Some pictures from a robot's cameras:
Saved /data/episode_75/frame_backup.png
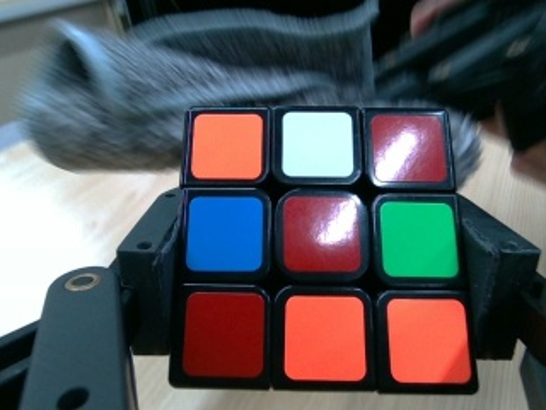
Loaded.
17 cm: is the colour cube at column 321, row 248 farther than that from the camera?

no

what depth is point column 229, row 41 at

13.5 cm

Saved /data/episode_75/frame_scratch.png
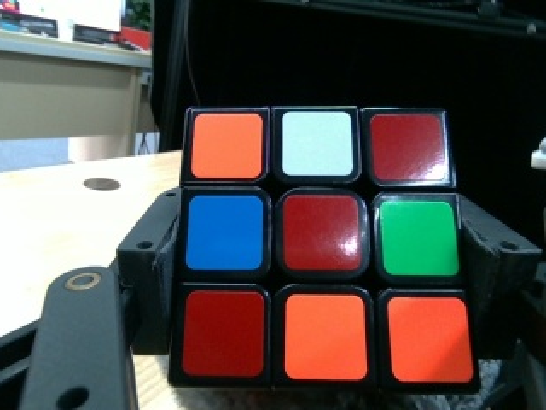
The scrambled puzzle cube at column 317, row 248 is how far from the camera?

8.1 cm

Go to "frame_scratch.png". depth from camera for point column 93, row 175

53.1 cm

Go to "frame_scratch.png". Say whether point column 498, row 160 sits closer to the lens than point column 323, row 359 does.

no

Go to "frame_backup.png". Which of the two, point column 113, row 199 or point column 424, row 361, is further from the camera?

point column 113, row 199

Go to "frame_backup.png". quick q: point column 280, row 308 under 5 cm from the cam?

no

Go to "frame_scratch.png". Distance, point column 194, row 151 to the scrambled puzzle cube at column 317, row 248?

3.7 cm

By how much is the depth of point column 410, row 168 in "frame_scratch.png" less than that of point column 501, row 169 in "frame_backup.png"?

25.1 cm

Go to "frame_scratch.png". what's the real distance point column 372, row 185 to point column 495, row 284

3.1 cm

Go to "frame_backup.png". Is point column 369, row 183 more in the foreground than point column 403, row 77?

yes

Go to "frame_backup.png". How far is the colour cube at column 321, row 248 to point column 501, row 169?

32.5 cm

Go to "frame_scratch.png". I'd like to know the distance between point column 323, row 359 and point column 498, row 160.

119.1 cm

